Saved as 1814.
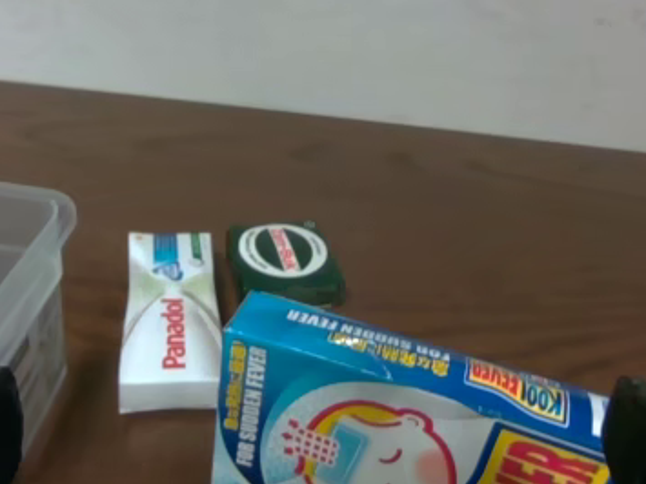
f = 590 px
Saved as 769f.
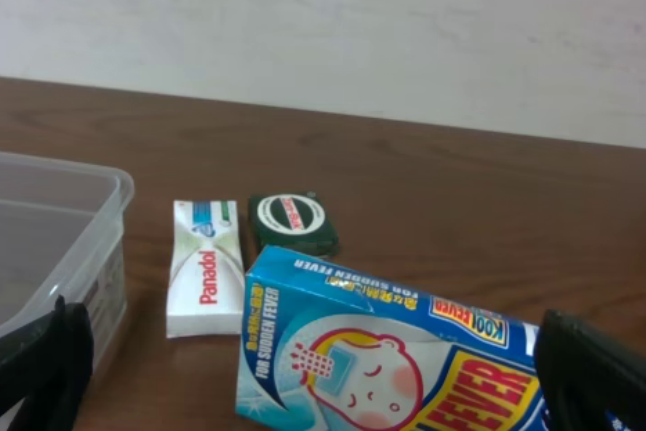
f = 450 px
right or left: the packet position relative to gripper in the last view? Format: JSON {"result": "left"}
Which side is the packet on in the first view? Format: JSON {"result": "left"}
